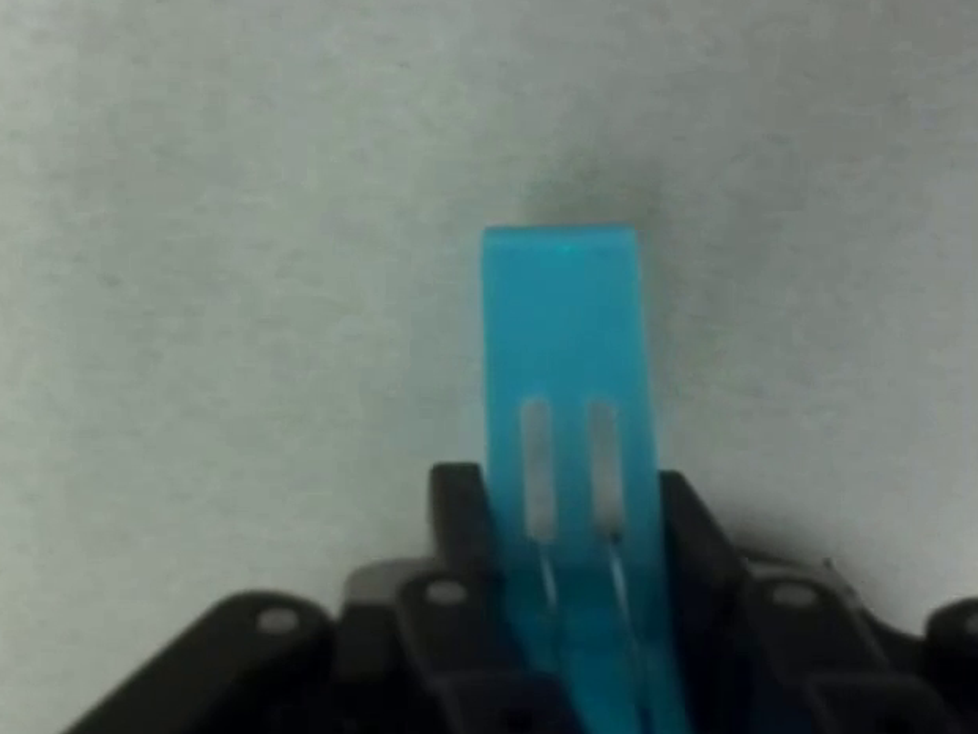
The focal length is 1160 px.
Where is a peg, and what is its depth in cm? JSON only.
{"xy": [563, 331], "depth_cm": 15.6}
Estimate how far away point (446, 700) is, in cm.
10.1
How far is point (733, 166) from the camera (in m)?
0.201
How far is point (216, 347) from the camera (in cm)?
20.9
